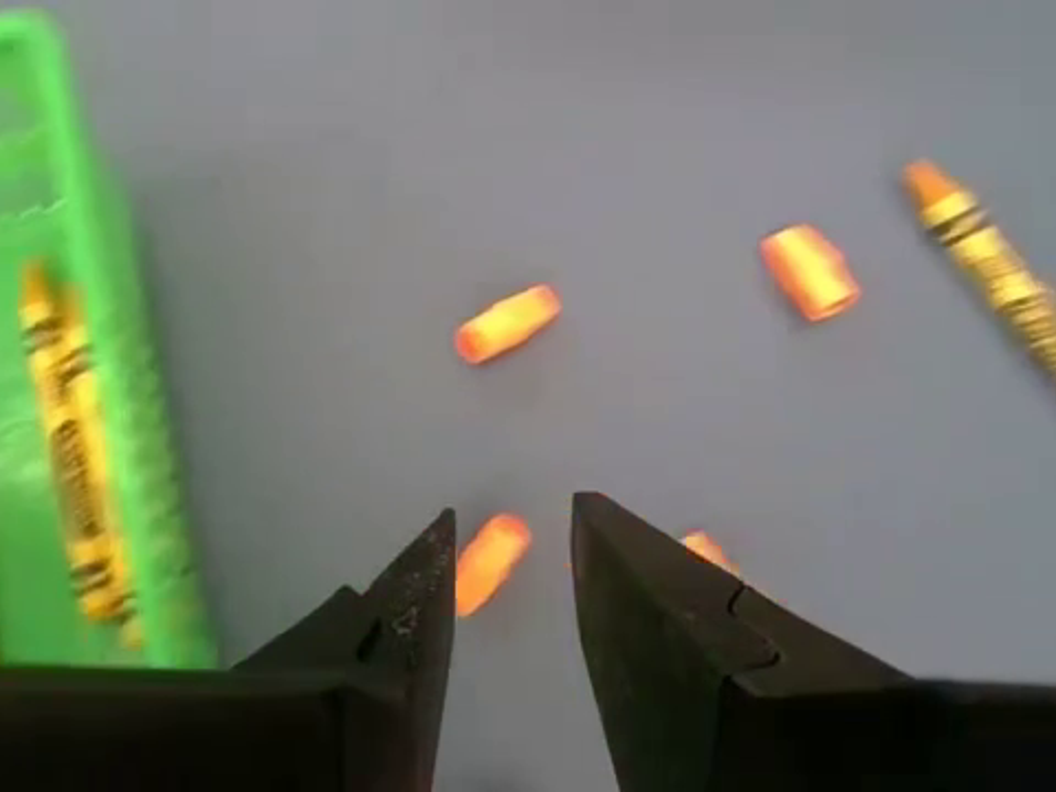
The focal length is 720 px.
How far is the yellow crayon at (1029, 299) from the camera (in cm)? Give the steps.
Physical span ≈ 1.4 cm
Opposite edges: (1004, 320), (1047, 286)
Apparent span = √((1047 - 1004)² + (320 - 286)²) = 55 px
Distance from the camera = focal length · physical span / apparent span = 720 · 1.4 / 55 = 18.3 cm
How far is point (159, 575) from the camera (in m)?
0.13
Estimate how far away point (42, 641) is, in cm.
17.4
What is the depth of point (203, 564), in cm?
18.1
